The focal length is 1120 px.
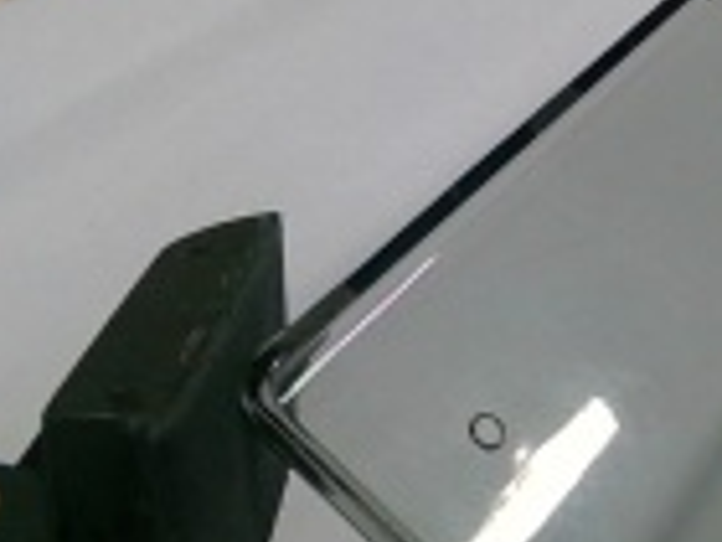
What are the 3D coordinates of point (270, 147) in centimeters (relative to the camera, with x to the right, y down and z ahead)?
(-1.8, -2.5, 22.8)

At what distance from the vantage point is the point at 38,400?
0.610ft

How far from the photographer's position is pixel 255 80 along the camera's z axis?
24.2 cm

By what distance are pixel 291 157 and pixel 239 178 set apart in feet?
0.038

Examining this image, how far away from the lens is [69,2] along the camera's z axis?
0.256 meters

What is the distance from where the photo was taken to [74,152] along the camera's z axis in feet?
0.736

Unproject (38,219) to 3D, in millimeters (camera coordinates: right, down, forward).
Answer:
(-58, -10, 212)

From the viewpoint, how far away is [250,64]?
0.804 feet

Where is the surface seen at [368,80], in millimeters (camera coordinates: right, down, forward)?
(2, -42, 244)

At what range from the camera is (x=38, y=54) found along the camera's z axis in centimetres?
24.4

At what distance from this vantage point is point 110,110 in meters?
0.232

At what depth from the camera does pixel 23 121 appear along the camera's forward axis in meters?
0.230

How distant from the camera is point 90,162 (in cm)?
22.2
